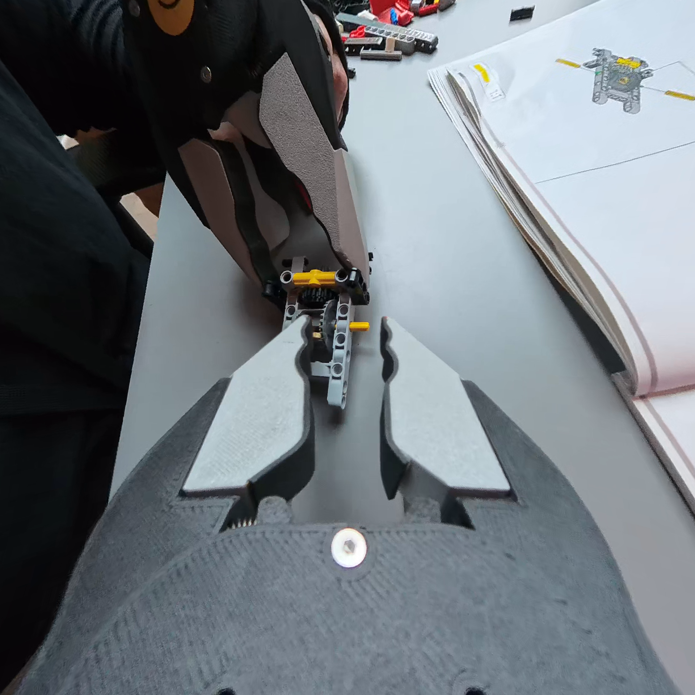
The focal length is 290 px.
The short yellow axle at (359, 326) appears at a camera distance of 15.3 centimetres.
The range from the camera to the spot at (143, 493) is 6.2 centimetres.
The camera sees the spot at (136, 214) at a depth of 132.6 centimetres.
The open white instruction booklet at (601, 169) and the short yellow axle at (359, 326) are 16.0 centimetres apart.
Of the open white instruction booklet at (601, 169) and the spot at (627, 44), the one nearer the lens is the open white instruction booklet at (601, 169).
